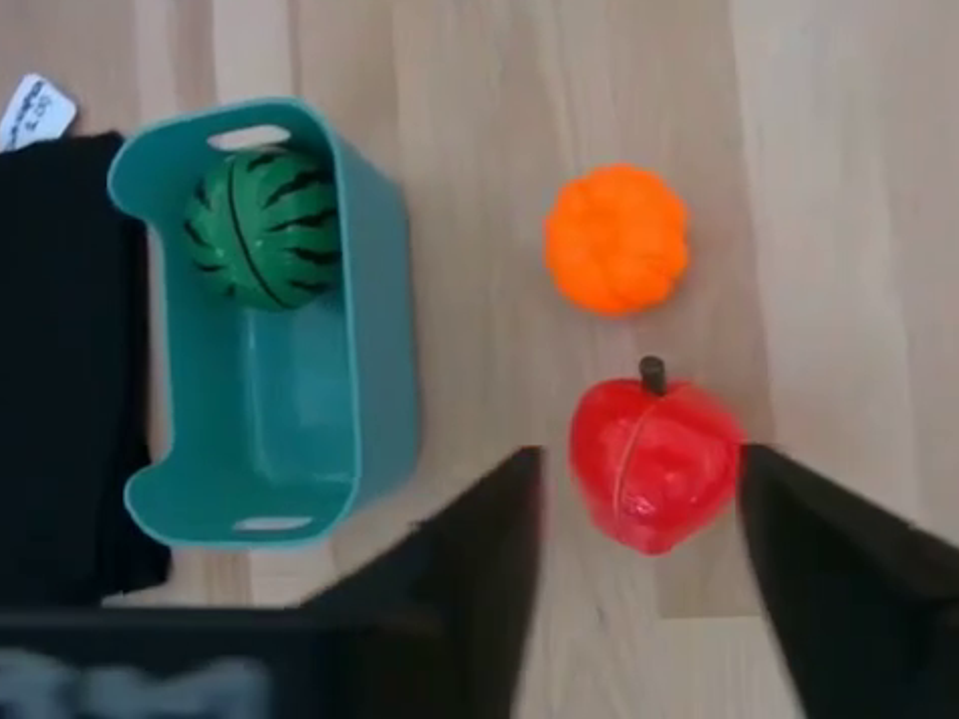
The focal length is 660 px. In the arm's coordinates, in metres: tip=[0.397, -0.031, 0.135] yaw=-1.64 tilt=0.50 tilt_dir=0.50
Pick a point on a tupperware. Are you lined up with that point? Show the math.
Tupperware: at (383, 337)
Going straight down, the gripper lands at: (698, 438)
Gap right in the image ~ -0.117 m
Gap up in the image ~ 0.034 m
Image right, in the arm's axes = (cos(yaw), sin(yaw)) = (cos(-1.64), sin(-1.64)) = (-0.069, -0.998)
Image up, in the arm's axes = (-sin(yaw), cos(yaw)) = (0.998, -0.069)
Move = gap right * image right + gap up * image up = -0.117 * (-0.069, -0.998) + 0.034 * (0.998, -0.069) = (0.042, 0.114) m
Target = tip + move = (0.397, -0.031) + (0.042, 0.114) = (0.439, 0.083) m
Length of the move = sqrt(0.042**2 + 0.114**2) = 0.121 m
Lined up (within 0.02 m)? 0.121 >= 0.02, so no
